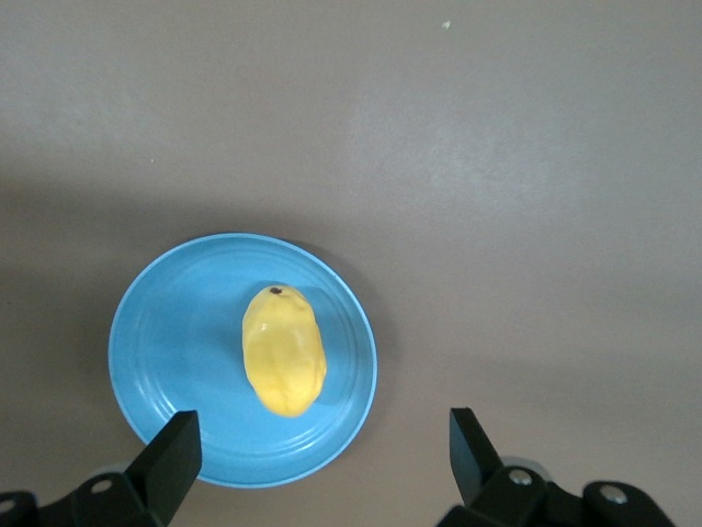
The depth of the surface at (504, 27) is 293 mm.
Measured point to point, the surface at (504, 27) and the surface at (529, 36) are 19 mm apart.
The direct distance between the surface at (393, 134) and the surface at (291, 93) works out to 78 mm.
The surface at (393, 134) lies at roughly 305 mm from the camera.
The real-world distance between the surface at (343, 400) and the surface at (306, 421) is approximately 36 mm.
